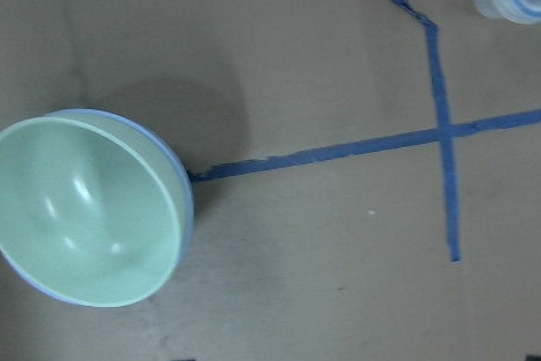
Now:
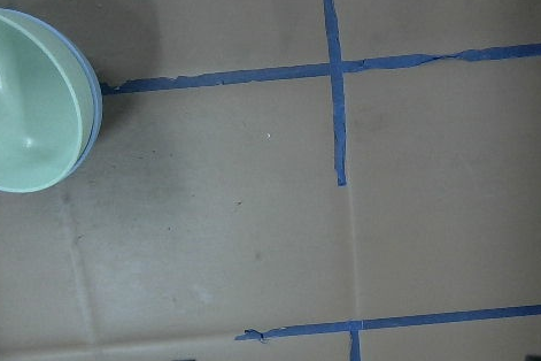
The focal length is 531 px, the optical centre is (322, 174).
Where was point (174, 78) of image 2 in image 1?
[264, 159]
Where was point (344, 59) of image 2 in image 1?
[453, 122]
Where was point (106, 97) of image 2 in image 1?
[193, 187]
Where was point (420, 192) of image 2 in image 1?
out of view
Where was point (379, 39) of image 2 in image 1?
[493, 97]
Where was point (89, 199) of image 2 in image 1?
[175, 296]
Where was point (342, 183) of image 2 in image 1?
[456, 259]
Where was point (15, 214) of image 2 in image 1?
[96, 317]
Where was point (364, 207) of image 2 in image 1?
[483, 283]
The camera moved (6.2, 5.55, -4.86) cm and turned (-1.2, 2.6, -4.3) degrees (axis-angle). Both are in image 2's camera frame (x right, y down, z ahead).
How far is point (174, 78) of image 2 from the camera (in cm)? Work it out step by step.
In image 1: (264, 159)
Lens distortion: small
Corrected for the turn = (264, 159) rotated by (1.2, -2.6, 4.3) degrees = (241, 143)
Shift in x = 241 − 174 = 67 px
Pixels from centre = 241 − 322 = -81 px
Depth = (focal length × move right − pixels from centre × move ahead) ÷ shift = (531 × 6.2 − (-81) × (-4.86)) ÷ 67 = (3292.2 − 393.66) ÷ 67 = 2898.54 ÷ 67 = 43.3 cm
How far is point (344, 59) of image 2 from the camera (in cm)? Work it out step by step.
In image 1: (453, 122)
Lens distortion: small
Corrected for the turn = (453, 122) rotated by (1.2, -2.6, 4.3) degrees = (432, 120)
Shift in x = 432 − 344 = 88 px
Pixels from centre = 432 − 322 = 110 px
Depth = (focal length × move right − pixels from centre × move ahead) ÷ shift = (531 × 6.2 − 110 × (-4.86)) ÷ 88 = (3292.2 − (-534.6)) ÷ 88 = 3826.8 ÷ 88 = 43.5 cm
